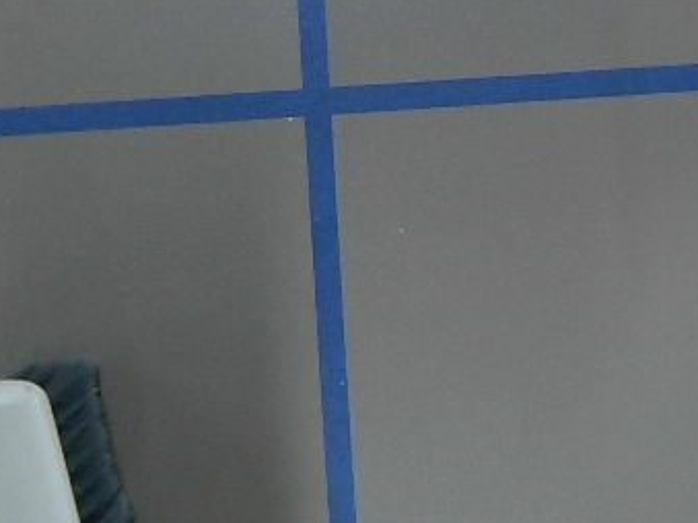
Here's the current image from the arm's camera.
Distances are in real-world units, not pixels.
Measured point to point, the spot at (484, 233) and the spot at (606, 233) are 4 centimeters apart.
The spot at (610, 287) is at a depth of 34 centimeters.
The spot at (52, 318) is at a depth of 36 centimeters.
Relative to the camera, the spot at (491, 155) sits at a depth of 35 centimeters.
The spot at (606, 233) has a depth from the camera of 34 centimeters.
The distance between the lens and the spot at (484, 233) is 35 centimeters.
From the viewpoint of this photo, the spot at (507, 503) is 35 centimeters away.
